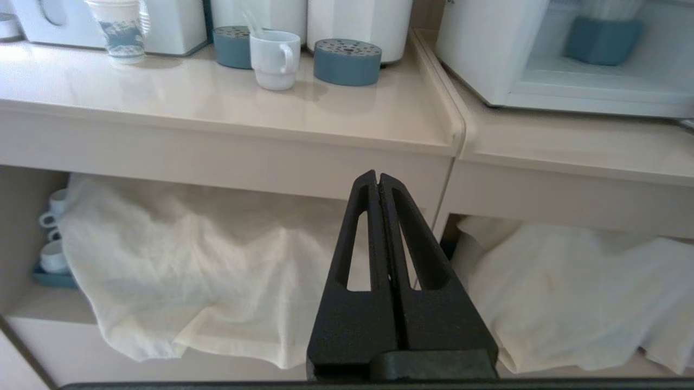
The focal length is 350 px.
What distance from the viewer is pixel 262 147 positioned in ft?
1.51

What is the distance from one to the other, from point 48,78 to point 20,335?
60.8 centimetres

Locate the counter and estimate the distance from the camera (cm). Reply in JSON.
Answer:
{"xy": [216, 108], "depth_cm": 47.4}

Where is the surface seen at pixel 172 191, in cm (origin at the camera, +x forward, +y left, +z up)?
(76.3, 38.0, 1.3)

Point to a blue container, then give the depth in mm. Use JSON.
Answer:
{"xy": [602, 40], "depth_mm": 633}

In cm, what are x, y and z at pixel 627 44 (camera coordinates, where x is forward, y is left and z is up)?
(63.9, -50.7, 27.7)

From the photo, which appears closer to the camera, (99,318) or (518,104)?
(518,104)

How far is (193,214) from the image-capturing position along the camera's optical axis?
0.72 metres

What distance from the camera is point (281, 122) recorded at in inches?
18.04

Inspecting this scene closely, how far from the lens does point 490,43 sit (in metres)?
0.55

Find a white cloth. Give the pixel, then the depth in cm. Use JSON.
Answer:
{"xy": [178, 271], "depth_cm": 73.7}

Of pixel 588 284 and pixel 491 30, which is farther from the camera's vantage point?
pixel 588 284

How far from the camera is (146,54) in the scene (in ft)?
2.12

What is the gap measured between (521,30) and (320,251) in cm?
50.3

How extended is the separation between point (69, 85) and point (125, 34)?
0.428ft

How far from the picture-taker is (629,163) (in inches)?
18.20

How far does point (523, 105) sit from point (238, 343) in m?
0.70

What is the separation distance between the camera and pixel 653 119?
612 mm

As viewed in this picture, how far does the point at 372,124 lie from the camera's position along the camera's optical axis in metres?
0.48

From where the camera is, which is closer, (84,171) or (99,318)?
(84,171)
